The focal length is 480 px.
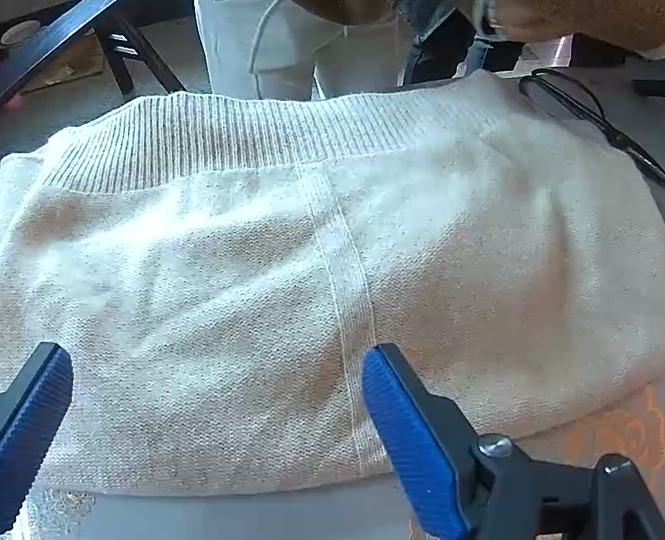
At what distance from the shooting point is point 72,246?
250 mm

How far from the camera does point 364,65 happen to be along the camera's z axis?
27.65 inches

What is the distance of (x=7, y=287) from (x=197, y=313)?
118 mm

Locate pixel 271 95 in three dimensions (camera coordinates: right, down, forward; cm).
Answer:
(-8.3, -25.5, 65.5)

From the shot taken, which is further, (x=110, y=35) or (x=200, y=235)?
(x=110, y=35)

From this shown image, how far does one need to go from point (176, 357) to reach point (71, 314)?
2.61 inches

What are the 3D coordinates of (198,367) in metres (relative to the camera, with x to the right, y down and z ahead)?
(-0.063, 0.048, 0.220)

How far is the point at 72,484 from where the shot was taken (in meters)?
0.195

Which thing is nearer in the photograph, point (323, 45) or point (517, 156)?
point (517, 156)

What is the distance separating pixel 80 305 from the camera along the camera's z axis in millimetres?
230

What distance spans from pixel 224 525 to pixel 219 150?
0.225 m

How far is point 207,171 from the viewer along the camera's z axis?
28.6 centimetres

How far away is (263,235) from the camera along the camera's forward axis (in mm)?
257

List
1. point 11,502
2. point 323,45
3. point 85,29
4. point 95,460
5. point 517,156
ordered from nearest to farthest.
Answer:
point 11,502 < point 95,460 < point 517,156 < point 323,45 < point 85,29

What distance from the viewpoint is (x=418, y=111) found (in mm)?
327

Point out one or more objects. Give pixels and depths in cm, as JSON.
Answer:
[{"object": "cream sweater", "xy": [303, 266], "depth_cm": 24.9}]

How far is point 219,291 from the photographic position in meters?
0.239

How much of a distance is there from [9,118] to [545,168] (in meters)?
1.910
